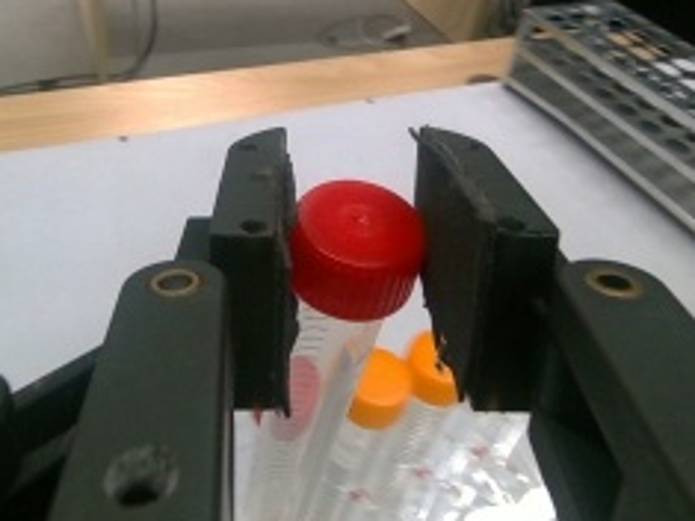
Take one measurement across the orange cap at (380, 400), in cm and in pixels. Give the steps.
Actual span ≈ 2.1 cm
Opposite edges: (370, 427), (398, 359)
Span in the image = √((398 − 370)² + (427 − 359)²) = 74 px
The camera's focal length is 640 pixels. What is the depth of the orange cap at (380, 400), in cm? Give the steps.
Depth = focal length × actual span ÷ span in the image = 640 × 2.1 ÷ 74 = 18.2 cm
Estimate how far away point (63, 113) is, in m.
0.500
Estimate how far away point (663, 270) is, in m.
0.408
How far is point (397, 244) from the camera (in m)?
0.098
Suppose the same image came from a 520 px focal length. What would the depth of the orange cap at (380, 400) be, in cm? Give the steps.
Depth = focal length × actual span ÷ span in the image = 520 × 2.1 ÷ 74 = 14.8 cm
